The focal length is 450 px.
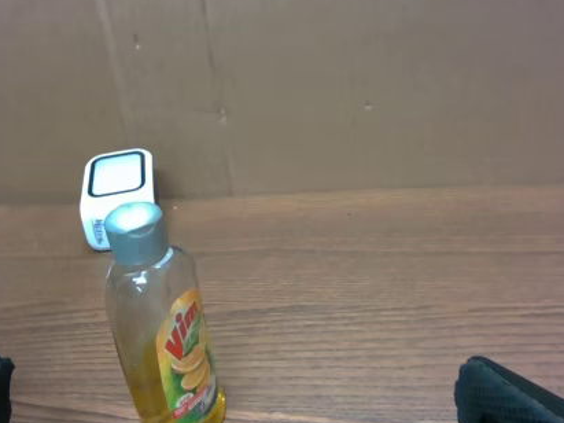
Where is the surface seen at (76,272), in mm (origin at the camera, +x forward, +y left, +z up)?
(493, 237, -70)

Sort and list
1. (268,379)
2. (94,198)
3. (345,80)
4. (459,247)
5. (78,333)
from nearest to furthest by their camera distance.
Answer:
(268,379) < (78,333) < (459,247) < (94,198) < (345,80)

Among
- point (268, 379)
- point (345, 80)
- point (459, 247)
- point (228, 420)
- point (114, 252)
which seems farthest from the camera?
point (345, 80)

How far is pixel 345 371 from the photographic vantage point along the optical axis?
334 millimetres

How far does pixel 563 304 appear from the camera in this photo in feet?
1.254

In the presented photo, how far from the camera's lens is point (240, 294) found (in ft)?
1.417

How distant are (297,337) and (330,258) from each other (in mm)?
123

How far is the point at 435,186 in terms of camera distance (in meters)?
0.612

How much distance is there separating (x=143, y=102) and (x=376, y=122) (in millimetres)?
320

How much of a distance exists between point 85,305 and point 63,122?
0.335 m

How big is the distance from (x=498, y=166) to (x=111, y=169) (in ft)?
1.631

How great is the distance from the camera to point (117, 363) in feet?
1.173

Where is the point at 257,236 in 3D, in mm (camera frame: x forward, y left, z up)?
(533, 31, -30)

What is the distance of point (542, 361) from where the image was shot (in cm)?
32.8

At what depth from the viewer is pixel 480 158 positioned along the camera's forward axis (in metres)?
0.589

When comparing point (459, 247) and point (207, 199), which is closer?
point (459, 247)

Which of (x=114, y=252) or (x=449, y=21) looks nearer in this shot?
(x=114, y=252)

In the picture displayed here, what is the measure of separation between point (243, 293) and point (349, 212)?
0.198m

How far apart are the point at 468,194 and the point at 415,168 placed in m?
0.073

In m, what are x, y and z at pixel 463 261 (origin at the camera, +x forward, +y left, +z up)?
(0.450, -0.176, -0.049)

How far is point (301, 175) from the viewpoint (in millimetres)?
631

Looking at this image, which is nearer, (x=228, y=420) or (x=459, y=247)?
(x=228, y=420)

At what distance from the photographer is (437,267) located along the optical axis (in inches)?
17.55
